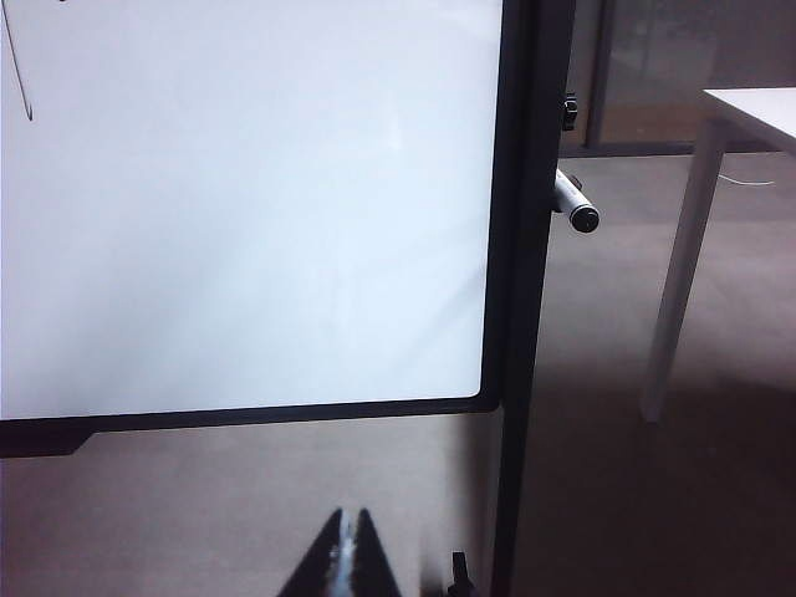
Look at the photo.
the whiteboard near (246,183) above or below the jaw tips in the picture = above
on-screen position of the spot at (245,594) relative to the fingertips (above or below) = below
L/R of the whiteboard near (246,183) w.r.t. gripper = left
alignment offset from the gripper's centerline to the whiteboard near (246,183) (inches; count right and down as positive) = (-3.8, 1.7)
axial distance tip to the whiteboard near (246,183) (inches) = 10.9
